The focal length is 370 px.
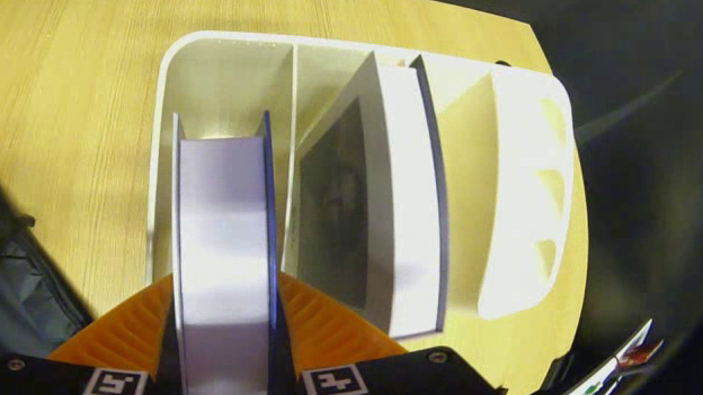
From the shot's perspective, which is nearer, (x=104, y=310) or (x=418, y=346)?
(x=104, y=310)

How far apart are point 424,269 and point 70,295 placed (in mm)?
345

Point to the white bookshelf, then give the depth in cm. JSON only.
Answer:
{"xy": [507, 167], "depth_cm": 29.8}

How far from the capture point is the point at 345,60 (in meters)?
0.258

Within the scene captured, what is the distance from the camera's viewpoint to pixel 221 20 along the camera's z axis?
1.309 feet

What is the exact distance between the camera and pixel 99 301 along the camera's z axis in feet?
1.002

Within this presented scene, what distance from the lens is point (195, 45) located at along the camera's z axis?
0.213 meters

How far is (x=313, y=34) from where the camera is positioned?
1.415 feet

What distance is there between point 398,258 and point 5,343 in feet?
1.348

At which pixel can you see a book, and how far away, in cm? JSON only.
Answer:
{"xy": [223, 279], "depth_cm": 11.7}

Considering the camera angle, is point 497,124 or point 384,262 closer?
point 384,262

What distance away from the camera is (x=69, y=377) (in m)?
0.056

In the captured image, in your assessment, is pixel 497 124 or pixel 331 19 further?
pixel 331 19

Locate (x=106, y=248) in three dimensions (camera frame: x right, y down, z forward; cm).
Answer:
(-24.9, 7.3, 31.7)

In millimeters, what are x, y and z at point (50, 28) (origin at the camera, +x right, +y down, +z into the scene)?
(-406, -262, 318)

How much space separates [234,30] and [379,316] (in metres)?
0.418

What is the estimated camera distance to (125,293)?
0.317 metres

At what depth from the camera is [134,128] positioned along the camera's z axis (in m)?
0.346

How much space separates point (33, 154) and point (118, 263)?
18.7cm
